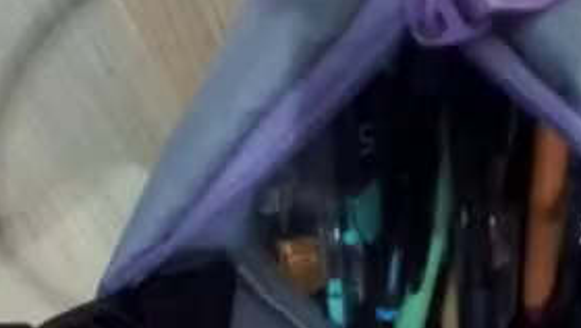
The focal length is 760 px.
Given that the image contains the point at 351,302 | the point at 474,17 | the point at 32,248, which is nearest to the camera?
the point at 474,17

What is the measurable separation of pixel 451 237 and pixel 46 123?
0.424 feet

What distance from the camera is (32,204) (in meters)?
0.258

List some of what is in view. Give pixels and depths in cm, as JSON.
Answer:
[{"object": "bag", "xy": [432, 175], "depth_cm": 21.1}]

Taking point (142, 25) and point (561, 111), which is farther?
point (142, 25)

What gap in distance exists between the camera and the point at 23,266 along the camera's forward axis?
10.47 inches

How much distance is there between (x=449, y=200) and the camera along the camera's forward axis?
212mm

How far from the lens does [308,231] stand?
0.232 m

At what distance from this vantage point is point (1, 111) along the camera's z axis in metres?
0.249

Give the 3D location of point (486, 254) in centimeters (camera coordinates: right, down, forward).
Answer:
(5.7, 2.6, 21.4)

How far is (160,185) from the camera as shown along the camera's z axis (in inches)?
7.83

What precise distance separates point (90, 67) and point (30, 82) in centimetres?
1.9

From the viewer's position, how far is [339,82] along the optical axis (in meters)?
0.185

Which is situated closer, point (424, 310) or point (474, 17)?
point (474, 17)

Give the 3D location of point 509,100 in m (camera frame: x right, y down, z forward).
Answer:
(0.061, -0.018, 0.206)

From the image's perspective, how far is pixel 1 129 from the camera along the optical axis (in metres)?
0.251

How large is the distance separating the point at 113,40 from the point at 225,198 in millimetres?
73

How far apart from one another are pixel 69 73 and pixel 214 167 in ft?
0.243
